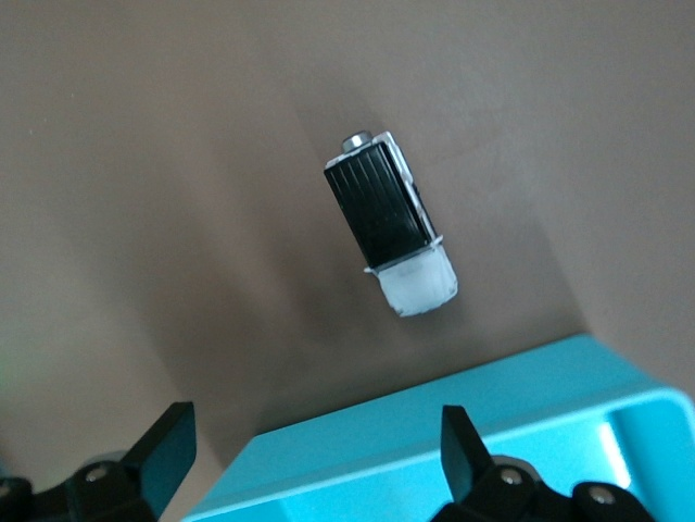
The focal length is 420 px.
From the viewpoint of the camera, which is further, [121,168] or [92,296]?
[92,296]

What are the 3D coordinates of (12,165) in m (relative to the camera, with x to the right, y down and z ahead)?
(-0.286, -0.082, 0.352)

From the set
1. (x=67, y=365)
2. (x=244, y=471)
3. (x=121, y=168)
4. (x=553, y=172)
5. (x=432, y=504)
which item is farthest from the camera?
(x=67, y=365)

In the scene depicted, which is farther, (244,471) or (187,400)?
(187,400)

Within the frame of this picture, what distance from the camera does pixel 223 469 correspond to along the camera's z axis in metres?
0.384

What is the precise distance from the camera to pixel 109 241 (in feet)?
1.158

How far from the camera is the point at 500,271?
308 mm

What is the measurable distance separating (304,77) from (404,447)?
0.846 ft

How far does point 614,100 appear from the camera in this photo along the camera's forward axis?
0.273 metres

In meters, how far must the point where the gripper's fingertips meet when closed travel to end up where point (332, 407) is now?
0.198

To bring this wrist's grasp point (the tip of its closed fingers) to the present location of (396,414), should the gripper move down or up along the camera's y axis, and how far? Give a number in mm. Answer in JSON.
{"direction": "down", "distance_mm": 50}

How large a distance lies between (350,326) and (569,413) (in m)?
0.164

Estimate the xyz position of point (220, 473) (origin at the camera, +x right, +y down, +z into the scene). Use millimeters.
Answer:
(-119, 195, 385)

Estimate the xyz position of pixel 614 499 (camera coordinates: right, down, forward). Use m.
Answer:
(0.059, 0.053, 0.093)

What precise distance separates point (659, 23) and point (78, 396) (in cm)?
54.4

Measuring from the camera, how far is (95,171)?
0.341m

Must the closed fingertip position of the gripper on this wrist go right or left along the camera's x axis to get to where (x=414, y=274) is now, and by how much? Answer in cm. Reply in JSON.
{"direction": "right", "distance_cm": 5.4}

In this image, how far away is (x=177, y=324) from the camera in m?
0.359

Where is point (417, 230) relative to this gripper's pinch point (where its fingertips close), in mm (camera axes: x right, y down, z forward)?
(53, -80, 102)

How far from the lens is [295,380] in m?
0.352

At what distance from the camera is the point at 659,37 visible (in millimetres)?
262

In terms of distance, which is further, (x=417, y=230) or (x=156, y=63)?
(x=156, y=63)

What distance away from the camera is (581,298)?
30.3cm

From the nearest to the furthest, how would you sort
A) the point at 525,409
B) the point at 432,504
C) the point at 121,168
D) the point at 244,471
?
1. the point at 525,409
2. the point at 244,471
3. the point at 121,168
4. the point at 432,504

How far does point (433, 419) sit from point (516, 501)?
18.6cm

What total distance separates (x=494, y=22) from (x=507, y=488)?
280mm

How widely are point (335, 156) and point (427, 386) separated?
0.189 meters
